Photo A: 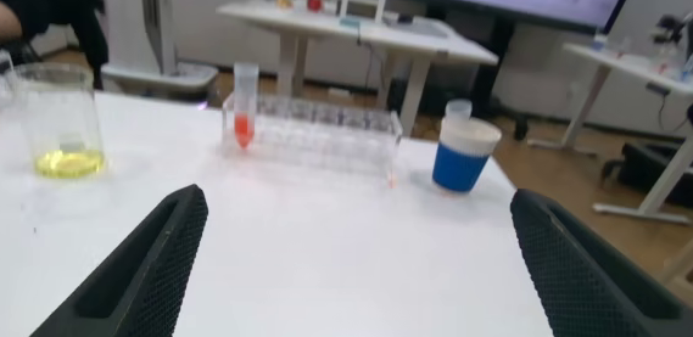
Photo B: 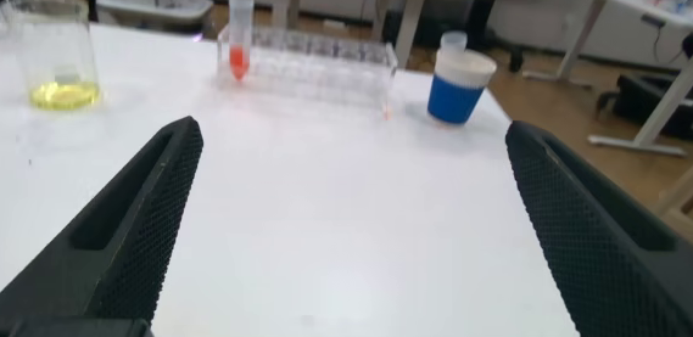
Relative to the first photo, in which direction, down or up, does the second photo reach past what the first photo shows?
down

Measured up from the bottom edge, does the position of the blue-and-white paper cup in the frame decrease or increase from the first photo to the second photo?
increase

